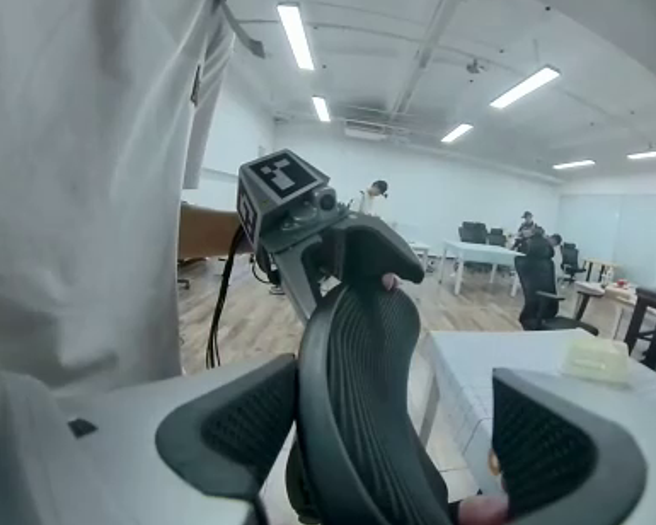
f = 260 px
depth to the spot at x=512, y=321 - 2.6 metres
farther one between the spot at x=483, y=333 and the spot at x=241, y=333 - The spot at x=241, y=333
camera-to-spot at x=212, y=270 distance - 3.9 metres
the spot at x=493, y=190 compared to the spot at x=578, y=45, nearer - The spot at x=578, y=45
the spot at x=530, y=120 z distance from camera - 3.6 metres
